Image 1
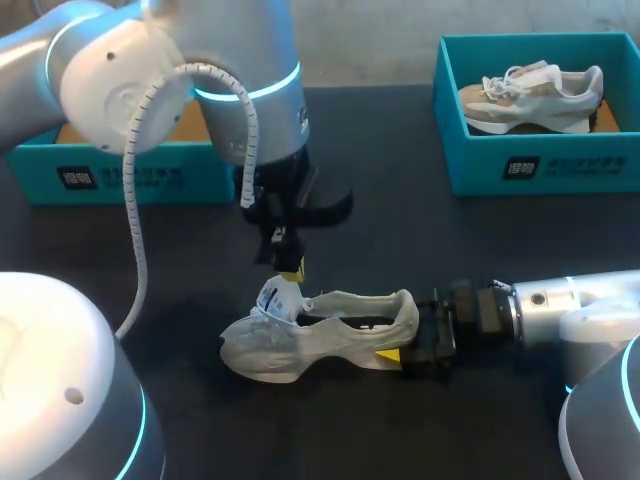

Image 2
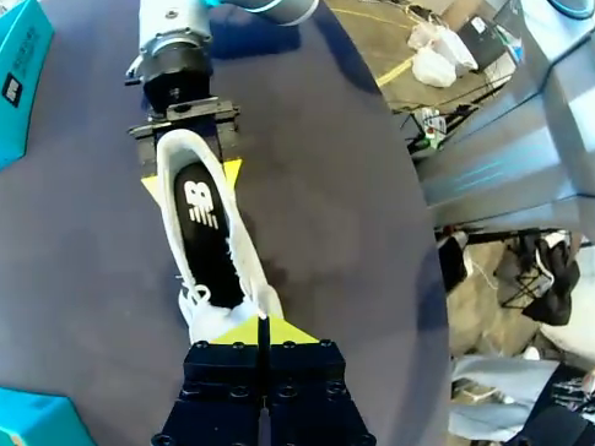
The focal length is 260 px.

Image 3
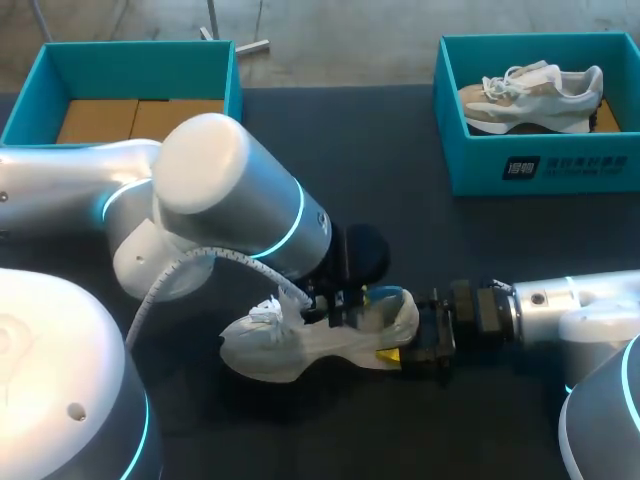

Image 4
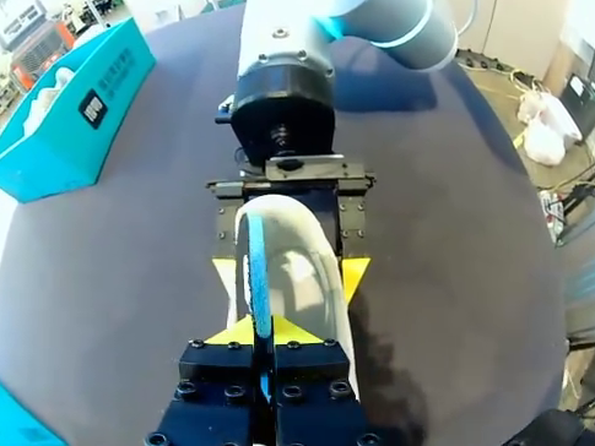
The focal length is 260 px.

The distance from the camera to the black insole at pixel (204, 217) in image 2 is 274 mm.
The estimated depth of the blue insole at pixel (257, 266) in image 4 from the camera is 99 mm.
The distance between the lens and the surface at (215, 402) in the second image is 60 mm.
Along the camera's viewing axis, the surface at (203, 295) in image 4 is 230 mm out.
